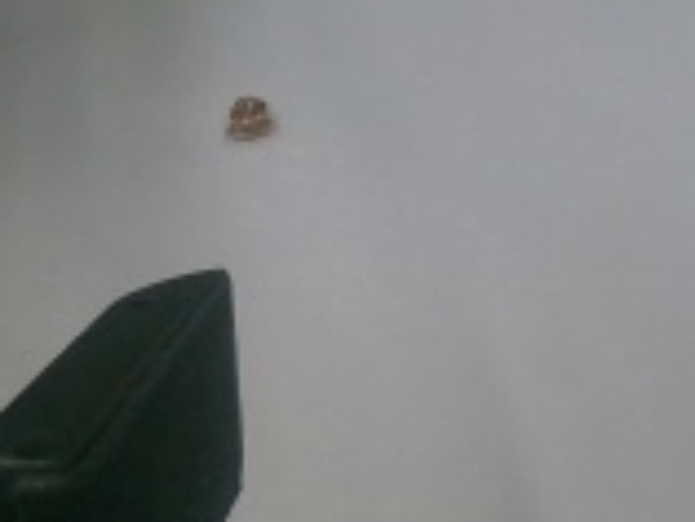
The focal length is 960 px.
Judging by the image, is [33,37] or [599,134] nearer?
[599,134]

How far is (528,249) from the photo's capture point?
0.847 feet

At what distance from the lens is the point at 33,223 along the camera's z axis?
0.282 m

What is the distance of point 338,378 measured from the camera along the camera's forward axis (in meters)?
0.240

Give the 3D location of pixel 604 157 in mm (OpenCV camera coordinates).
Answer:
(76, -31, 276)

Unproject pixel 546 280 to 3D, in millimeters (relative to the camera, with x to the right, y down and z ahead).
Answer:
(53, 5, 251)

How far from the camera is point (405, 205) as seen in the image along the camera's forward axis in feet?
0.892

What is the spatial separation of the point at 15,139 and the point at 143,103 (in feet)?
0.129

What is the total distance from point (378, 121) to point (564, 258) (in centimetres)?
7.5

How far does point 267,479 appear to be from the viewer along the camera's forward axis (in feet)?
0.739

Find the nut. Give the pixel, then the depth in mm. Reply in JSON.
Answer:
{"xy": [250, 121], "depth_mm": 293}

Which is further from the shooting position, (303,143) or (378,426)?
(303,143)

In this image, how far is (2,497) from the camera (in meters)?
0.069

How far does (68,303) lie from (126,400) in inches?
7.62

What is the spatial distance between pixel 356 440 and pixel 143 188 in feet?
0.344

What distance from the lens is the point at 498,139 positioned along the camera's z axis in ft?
0.933

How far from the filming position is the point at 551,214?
0.265 metres

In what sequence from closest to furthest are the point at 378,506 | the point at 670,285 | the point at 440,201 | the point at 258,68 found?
the point at 378,506
the point at 670,285
the point at 440,201
the point at 258,68
